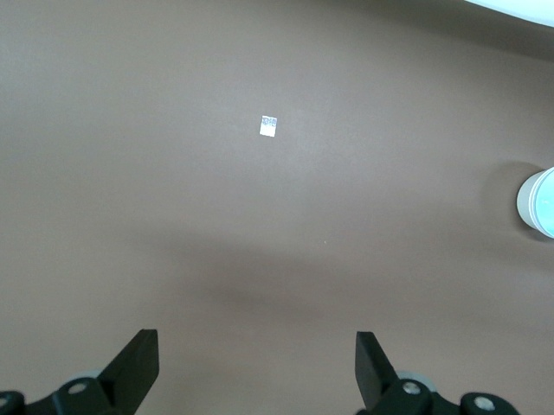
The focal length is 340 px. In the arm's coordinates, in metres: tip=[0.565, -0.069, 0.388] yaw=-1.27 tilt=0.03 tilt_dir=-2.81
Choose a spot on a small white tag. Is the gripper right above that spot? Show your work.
Small white tag: pixel (268, 127)
Spot straight below the gripper: (273, 221)
Error right in the picture ≈ -0.004 m
Error up in the picture ≈ 0.154 m
Picture right, in the arm's axes = (cos(yaw), sin(yaw)) = (cos(-1.27), sin(-1.27)) = (0.296, -0.955)
Picture up, in the arm's axes = (-sin(yaw), cos(yaw)) = (0.955, 0.296)
Move = error right × picture right + error up × picture up = -0.004 × (0.296, -0.955) + 0.154 × (0.955, 0.296) = (0.146, 0.049) m
New position = tip + move = (0.565, -0.069) + (0.146, 0.049) = (0.711, -0.020) m
Distance to move = √(0.146² + 0.049²) = 0.154 m
Lined up (within 0.02 m)? 0.154 ≥ 0.02, so no
